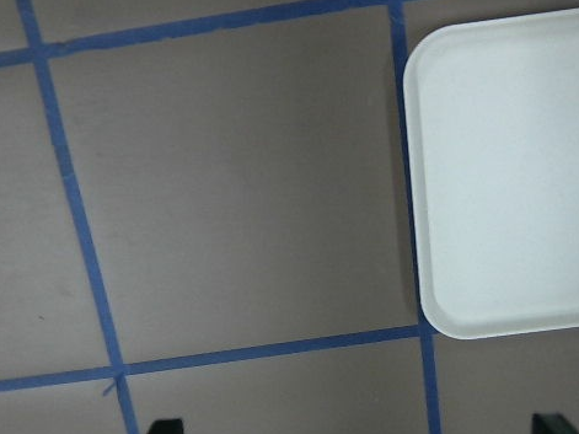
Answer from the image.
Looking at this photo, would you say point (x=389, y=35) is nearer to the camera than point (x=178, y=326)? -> Yes.
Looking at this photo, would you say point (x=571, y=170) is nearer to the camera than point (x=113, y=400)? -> Yes.
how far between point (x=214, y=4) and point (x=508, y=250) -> 0.266 metres.
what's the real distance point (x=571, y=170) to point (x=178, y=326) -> 0.307 metres.
